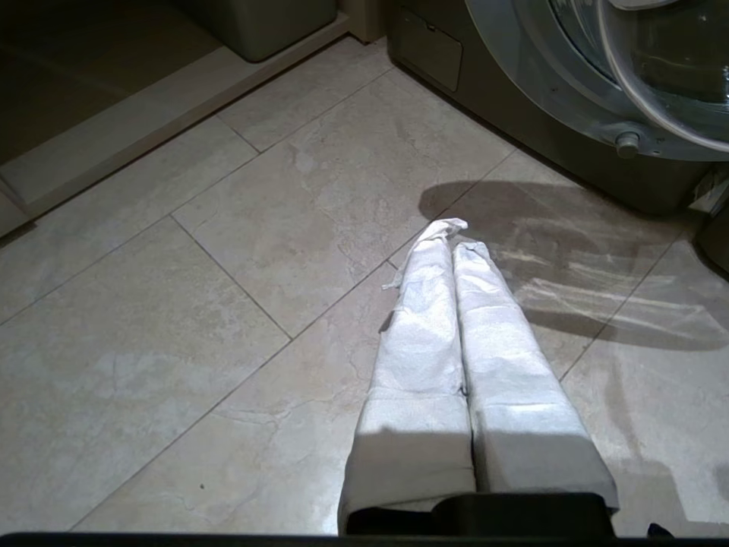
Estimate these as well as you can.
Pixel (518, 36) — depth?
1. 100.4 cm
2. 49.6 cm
2. 49.6 cm
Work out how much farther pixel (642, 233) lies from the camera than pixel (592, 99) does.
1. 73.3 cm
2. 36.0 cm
2. 36.0 cm
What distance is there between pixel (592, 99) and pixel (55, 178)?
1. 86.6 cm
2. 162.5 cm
1. 86.6 cm
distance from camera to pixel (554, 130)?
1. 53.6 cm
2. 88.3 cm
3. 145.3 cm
2. 88.3 cm
